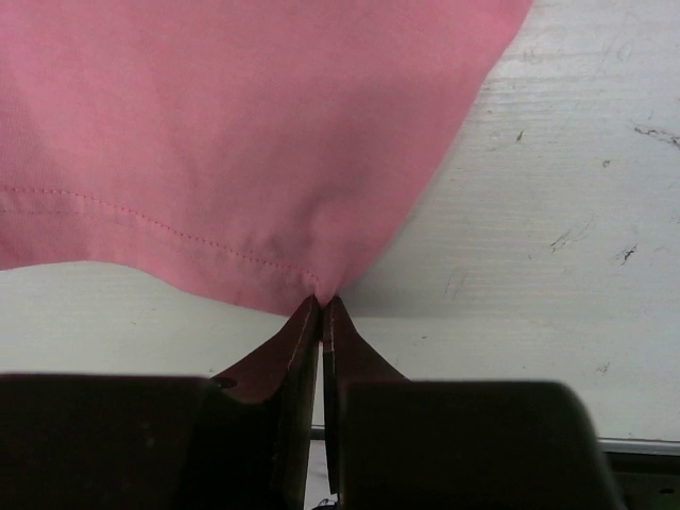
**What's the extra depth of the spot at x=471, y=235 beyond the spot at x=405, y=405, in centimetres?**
roughly 9.3 centimeters

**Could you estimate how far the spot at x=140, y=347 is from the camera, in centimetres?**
roughly 17.6 centimeters

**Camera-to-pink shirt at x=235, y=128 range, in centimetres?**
roughly 11.0 centimeters

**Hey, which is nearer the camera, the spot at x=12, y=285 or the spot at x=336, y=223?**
the spot at x=336, y=223

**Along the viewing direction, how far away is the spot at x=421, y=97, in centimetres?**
roughly 10.1 centimeters

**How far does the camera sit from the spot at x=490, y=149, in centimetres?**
roughly 10.9 centimeters

